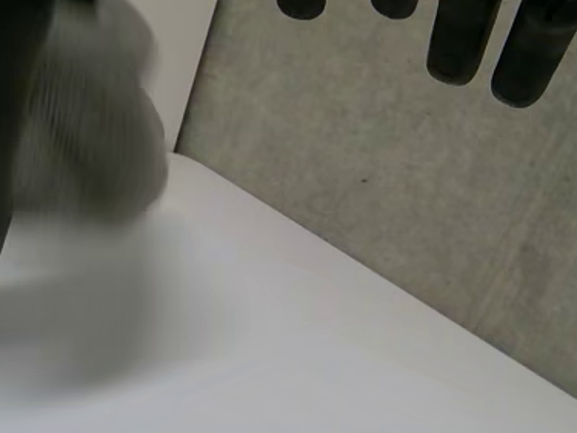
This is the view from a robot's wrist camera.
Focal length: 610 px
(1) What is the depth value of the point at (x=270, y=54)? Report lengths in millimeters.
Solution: 905
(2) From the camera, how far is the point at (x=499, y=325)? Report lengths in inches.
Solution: 27.3
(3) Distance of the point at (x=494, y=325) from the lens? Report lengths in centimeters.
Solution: 69.6
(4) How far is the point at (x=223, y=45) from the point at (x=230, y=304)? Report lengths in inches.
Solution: 20.2
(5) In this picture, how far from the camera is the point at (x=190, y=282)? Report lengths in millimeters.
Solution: 618
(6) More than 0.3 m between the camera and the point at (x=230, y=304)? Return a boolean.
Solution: true
